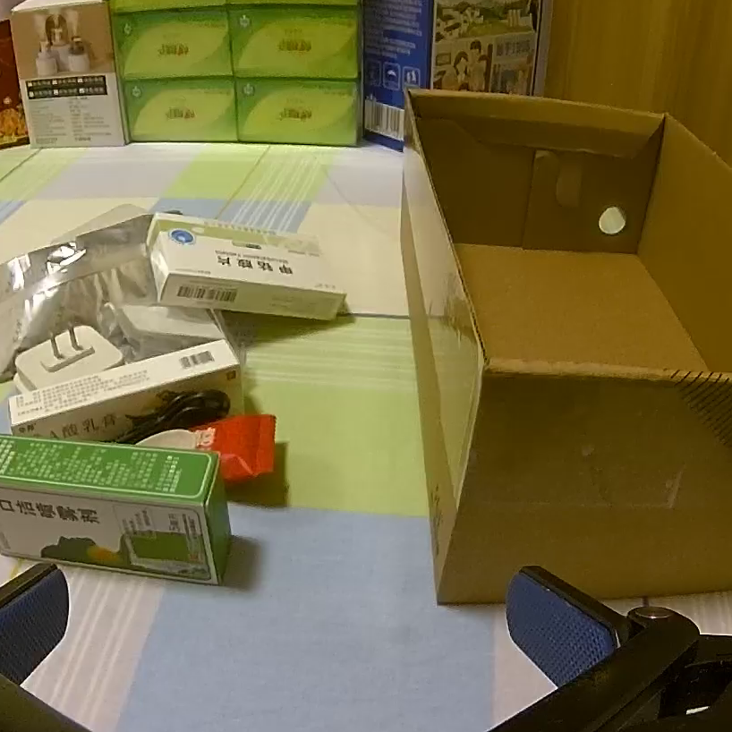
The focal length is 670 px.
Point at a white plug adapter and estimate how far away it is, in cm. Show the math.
Location: (63, 361)
Opposite edges: (16, 371), (110, 342)
Size in pixels = √((110 - 16)² + (371 - 342)²) = 98 px
Actual size ≈ 5.9 cm
Depth = focal length · actual size / size in pixels = 670 · 5.9 / 98 = 40.3 cm
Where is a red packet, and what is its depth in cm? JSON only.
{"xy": [242, 450], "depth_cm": 32.5}
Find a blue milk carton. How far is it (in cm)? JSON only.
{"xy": [456, 7], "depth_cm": 56.3}
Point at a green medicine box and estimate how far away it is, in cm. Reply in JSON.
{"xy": [103, 508], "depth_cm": 26.7}
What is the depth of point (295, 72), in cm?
63.0
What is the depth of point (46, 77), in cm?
66.6
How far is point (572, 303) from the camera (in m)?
0.450
